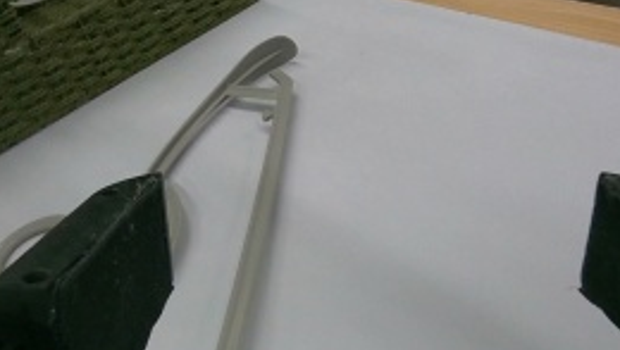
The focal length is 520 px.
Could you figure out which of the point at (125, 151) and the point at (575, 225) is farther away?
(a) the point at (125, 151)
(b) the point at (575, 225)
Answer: a
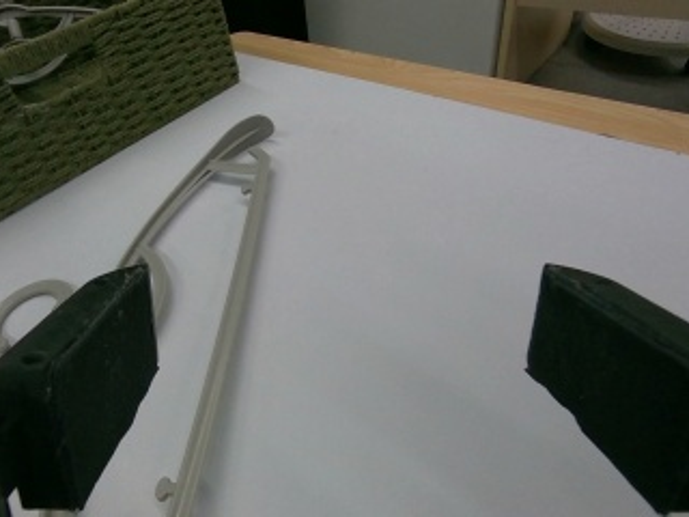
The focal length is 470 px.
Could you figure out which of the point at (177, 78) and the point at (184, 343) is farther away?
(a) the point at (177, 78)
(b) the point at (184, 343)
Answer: a
